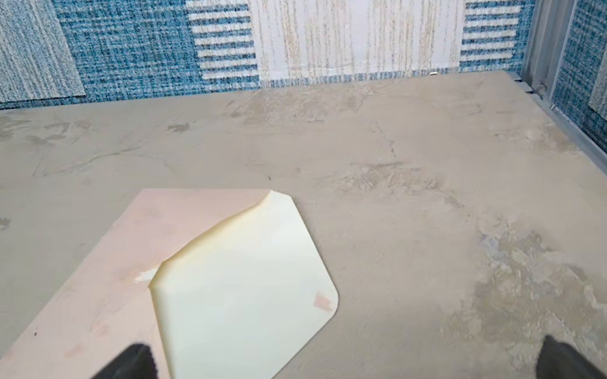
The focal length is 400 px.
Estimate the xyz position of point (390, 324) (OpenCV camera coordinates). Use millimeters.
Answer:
(51, 71, 233)

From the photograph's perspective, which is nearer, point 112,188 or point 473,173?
point 473,173

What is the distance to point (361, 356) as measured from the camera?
8.73 inches

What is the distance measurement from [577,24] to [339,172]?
32.7 cm

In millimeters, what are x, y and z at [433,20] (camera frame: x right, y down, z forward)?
(158, -191, 452)

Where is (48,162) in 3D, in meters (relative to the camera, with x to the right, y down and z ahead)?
(-0.228, -0.026, 0.390)

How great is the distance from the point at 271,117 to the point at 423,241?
21.0cm

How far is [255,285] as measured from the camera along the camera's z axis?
0.853 feet

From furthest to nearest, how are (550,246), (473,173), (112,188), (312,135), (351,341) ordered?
(312,135) → (112,188) → (473,173) → (550,246) → (351,341)

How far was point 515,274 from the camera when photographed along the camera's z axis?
0.805 feet

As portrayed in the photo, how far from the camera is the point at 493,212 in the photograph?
0.29 metres

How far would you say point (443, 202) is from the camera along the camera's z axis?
0.30 m

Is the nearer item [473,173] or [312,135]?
[473,173]

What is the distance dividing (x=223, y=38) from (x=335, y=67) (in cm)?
13.7

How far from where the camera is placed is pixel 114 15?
46.0 cm

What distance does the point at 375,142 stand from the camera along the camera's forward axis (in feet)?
1.20

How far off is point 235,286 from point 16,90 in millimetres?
424

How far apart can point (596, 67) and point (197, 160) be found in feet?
1.37

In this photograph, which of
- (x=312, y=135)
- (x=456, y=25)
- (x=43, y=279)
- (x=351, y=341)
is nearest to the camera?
(x=351, y=341)

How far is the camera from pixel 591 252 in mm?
251

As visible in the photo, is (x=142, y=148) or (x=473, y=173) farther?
(x=142, y=148)

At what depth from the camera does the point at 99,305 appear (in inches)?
10.42

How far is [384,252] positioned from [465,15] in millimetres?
326
